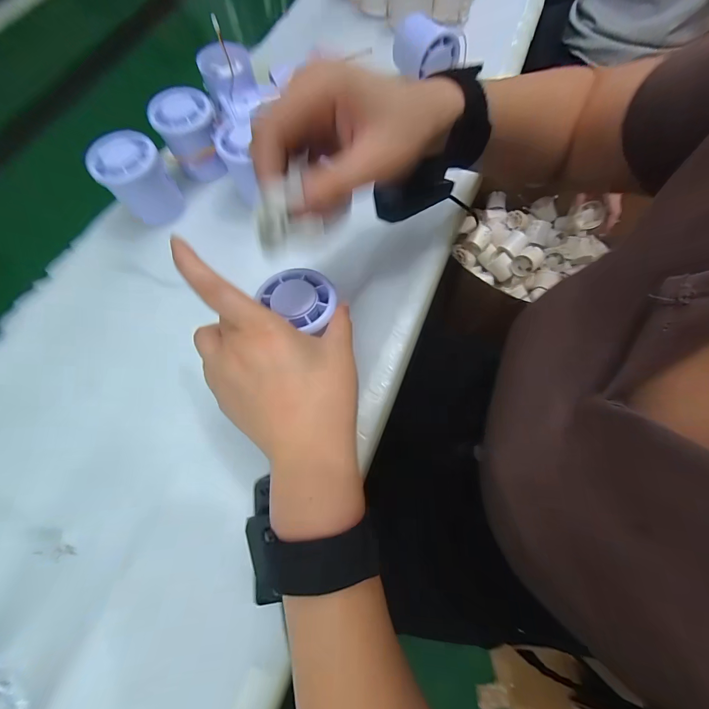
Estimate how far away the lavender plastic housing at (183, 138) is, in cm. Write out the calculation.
Edge pixels: (161, 91), (223, 176)
True size ≈ 10.1 cm
Size in pixels = √((223 - 161)² + (176 - 91)²) = 105 px
Focal length ≈ 320 px
Depth = focal length · true size / size in pixels = 320 · 10.1 / 105 = 30.8 cm
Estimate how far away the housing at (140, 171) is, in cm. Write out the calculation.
Edge pixels: (98, 138), (181, 213)
True size ≈ 10.3 cm
Size in pixels = √((181 - 98)² + (213 - 138)²) = 112 px
Depth = focal length · true size / size in pixels = 320 · 10.3 / 112 = 29.4 cm
